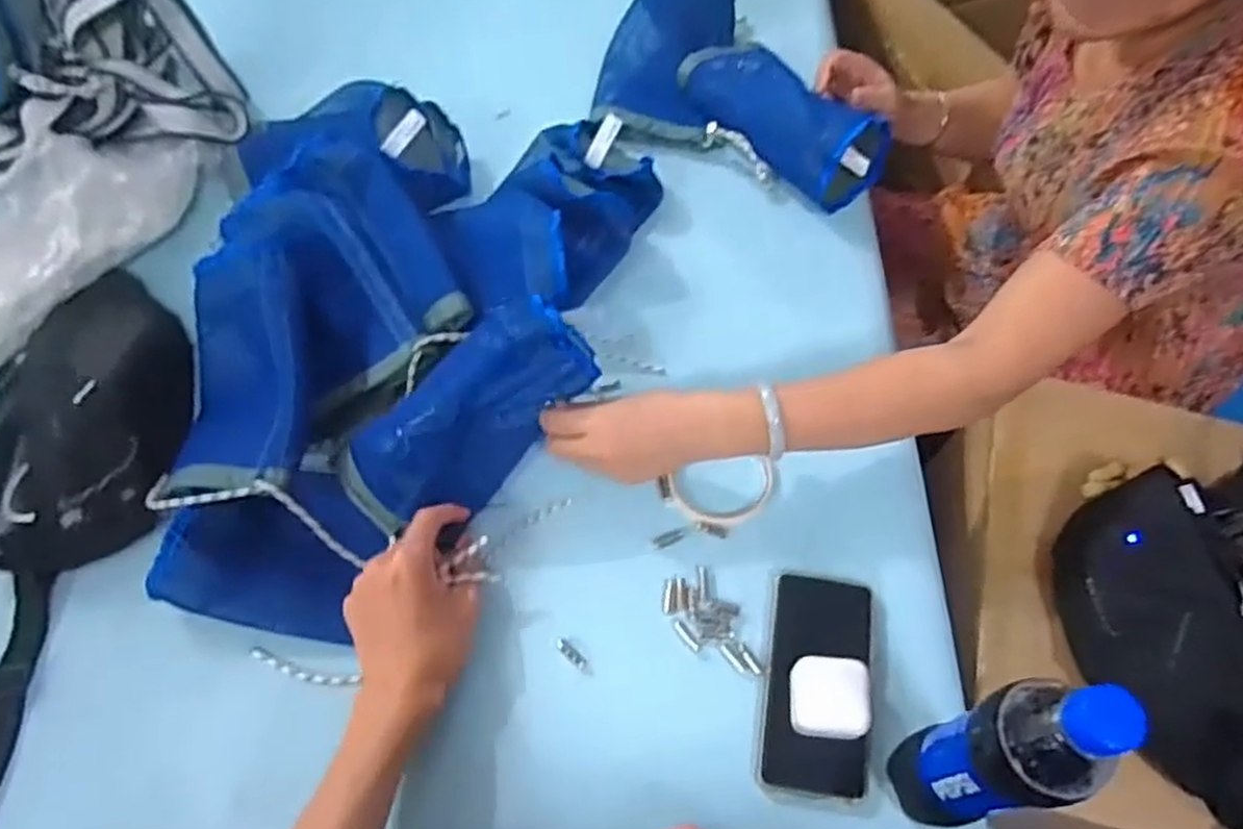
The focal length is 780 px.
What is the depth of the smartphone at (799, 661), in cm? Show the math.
Edges: (827, 578), (807, 797)
Real size across the view ≈ 16.3 cm
Size in the image = sqrt((827 - 807)^2 + (797 - 578)^2) = 220 px
Distance from the camera = focal length * real size / size in the image = 780 * 16.3 / 220 = 57.8 cm
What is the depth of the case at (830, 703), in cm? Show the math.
Edges: (831, 656), (831, 739)
Real size across the view ≈ 6.0 cm
Size in the image = 739 - 656 = 83 px
Distance from the camera = focal length * real size / size in the image = 780 * 6.0 / 83 = 56.4 cm
